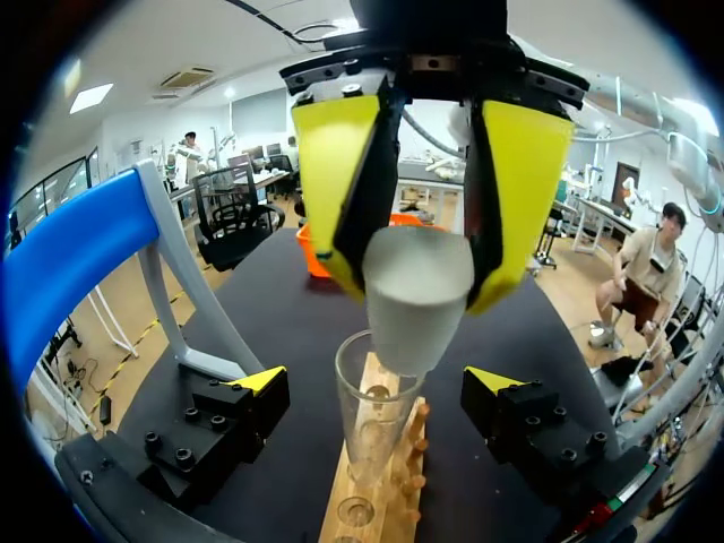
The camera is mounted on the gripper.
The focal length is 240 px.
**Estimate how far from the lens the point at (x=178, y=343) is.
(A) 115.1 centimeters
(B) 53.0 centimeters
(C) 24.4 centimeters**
C

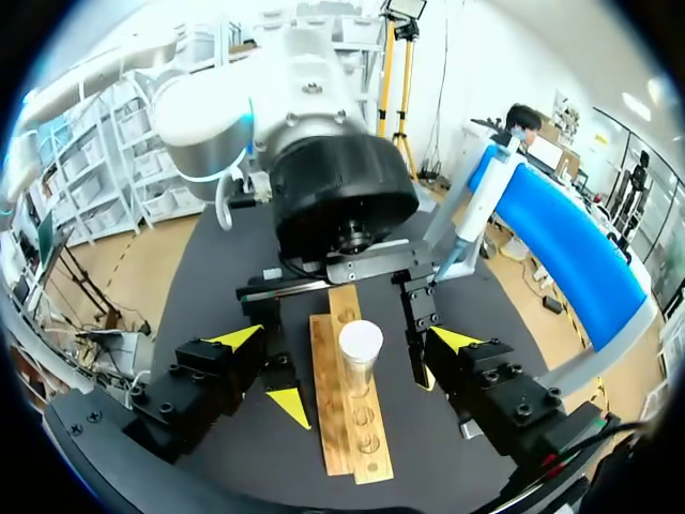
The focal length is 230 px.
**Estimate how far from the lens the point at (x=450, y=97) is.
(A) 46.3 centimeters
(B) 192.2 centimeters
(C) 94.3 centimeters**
B

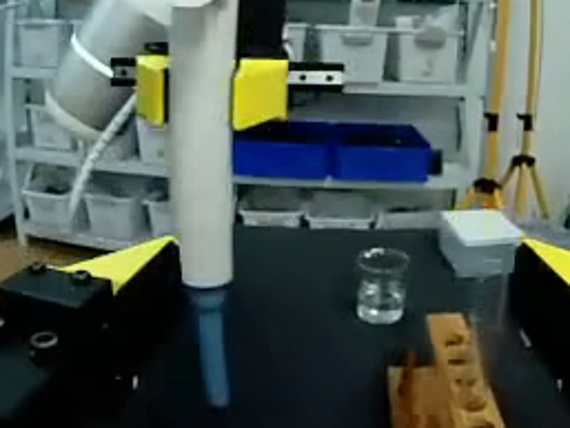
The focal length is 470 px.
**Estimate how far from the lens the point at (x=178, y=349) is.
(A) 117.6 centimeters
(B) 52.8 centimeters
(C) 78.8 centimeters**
B

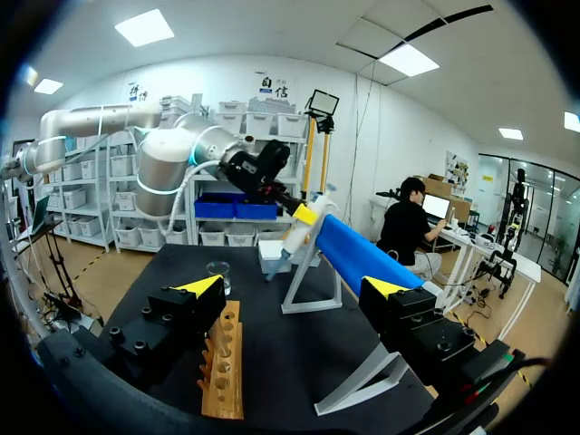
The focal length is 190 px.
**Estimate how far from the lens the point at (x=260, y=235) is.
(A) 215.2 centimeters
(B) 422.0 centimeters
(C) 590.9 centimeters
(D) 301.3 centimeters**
A

